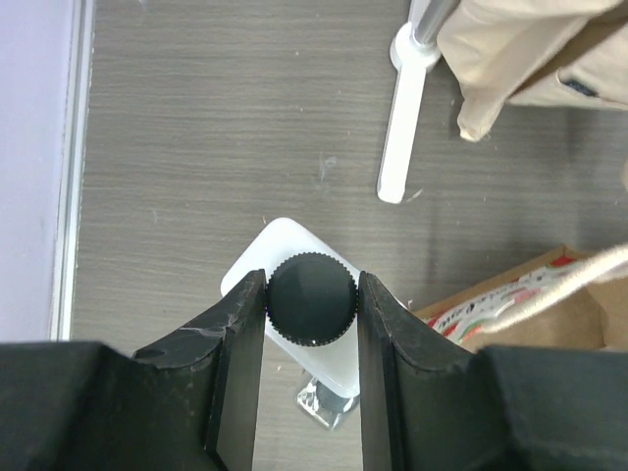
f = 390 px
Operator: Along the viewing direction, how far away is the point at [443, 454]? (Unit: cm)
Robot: That's 4.7 cm.
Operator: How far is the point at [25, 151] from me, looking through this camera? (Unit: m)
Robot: Roughly 0.473 m from the viewpoint.
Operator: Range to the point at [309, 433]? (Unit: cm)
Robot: Estimated at 47.3 cm.
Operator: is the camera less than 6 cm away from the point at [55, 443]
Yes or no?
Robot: Yes.
